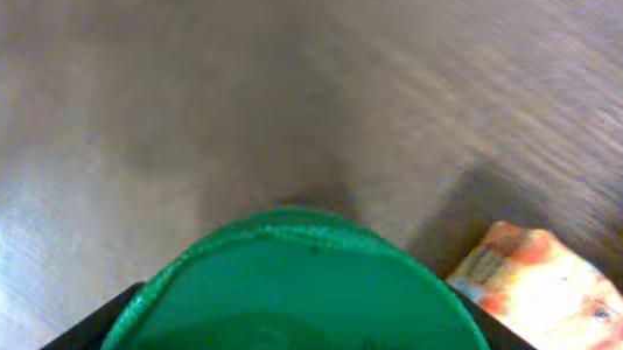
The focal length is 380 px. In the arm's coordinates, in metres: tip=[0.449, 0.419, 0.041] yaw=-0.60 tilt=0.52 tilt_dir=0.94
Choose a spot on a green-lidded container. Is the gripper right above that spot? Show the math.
Green-lidded container: at (293, 301)
Going straight down, the gripper lands at: (282, 305)
Error right in the image ≈ 0.002 m
Error up in the image ≈ 0.010 m
Image right, in the arm's axes = (cos(yaw), sin(yaw)) = (cos(-0.60), sin(-0.60)) = (0.825, -0.565)
Image up, in the arm's axes = (-sin(yaw), cos(yaw)) = (0.565, 0.825)
Move = error right × image right + error up × image up = 0.002 × (0.825, -0.565) + 0.010 × (0.565, 0.825) = (0.007, 0.007) m
Goal = tip + move = (0.449, 0.419) + (0.007, 0.007) = (0.456, 0.426) m
Distance to move = √(0.007² + 0.007²) = 0.010 m
Lined up (within 0.02 m)? 0.010 < 0.02, so yes
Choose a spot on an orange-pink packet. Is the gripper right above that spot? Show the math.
Orange-pink packet: at (545, 291)
Going straight down, the gripper lands at: (282, 305)
Error right in the image ≈ 0.080 m
Error up in the image ≈ -0.001 m
Image right, in the arm's axes = (cos(yaw), sin(yaw)) = (cos(-0.60), sin(-0.60)) = (0.825, -0.565)
Image up, in the arm's axes = (-sin(yaw), cos(yaw)) = (0.565, 0.825)
Move = error right × image right + error up × image up = 0.080 × (0.825, -0.565) + (-0.001) × (0.565, 0.825) = (0.065, -0.046) m
Goal = tip + move = (0.449, 0.419) + (0.065, -0.046) = (0.514, 0.373) m
Distance to move = √(0.065² + (-0.046)²) = 0.080 m
Lined up (within 0.02 m)? 0.080 ≥ 0.02, so no
